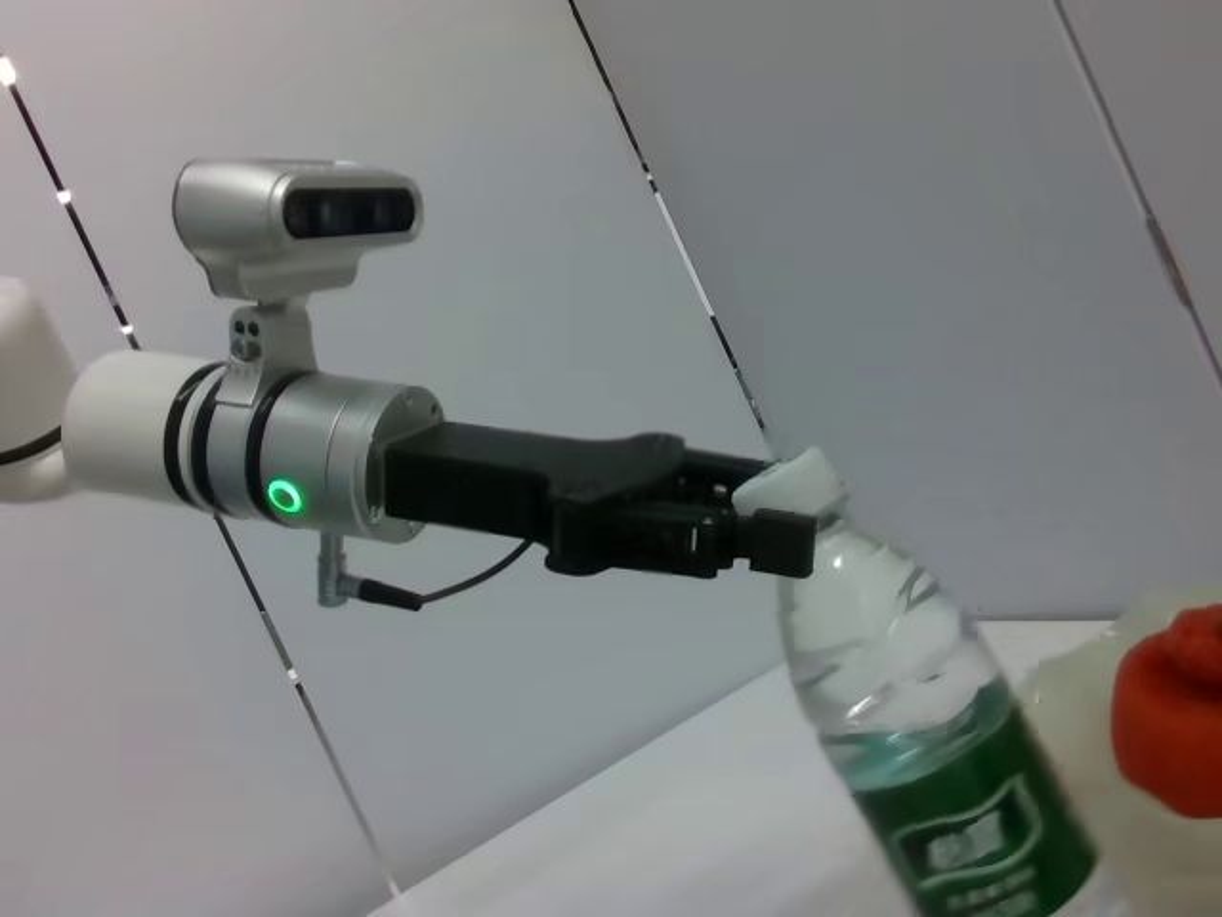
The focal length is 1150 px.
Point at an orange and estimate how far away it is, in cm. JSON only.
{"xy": [1171, 698], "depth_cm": 43.8}
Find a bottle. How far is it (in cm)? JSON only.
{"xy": [917, 726], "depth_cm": 34.0}
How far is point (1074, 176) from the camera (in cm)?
59.0
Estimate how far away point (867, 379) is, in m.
0.80
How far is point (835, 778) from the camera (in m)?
0.65
